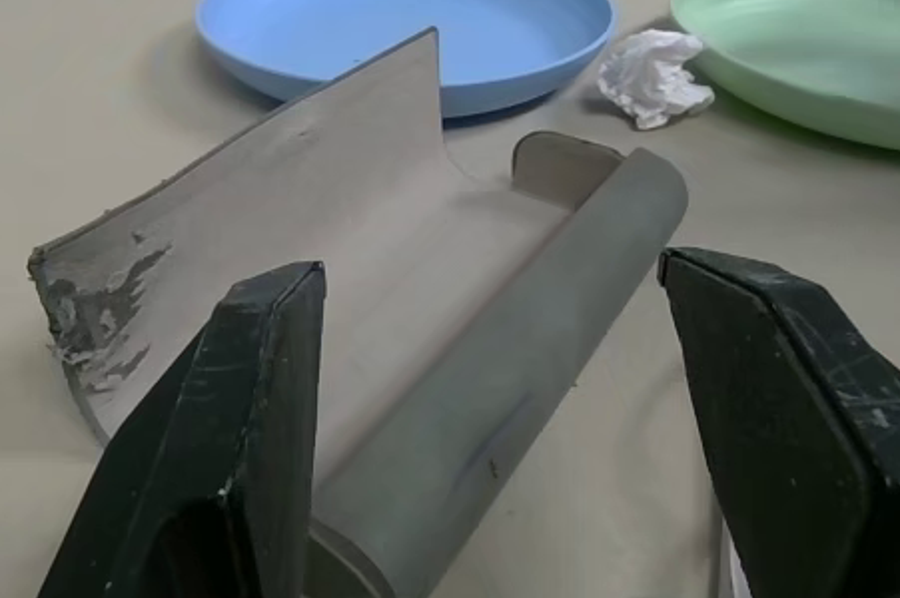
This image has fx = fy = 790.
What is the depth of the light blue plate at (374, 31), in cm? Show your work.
Actual size ≈ 17.8 cm
Edges: (200, 31), (609, 31)
Size in the image = 609 − 200 = 409 px
Distance from the camera = focal length × actual size ÷ size in the image = 790 × 17.8 ÷ 409 = 34.4 cm
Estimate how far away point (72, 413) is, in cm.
18.1
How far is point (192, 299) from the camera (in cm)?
18.2
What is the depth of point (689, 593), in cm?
14.9
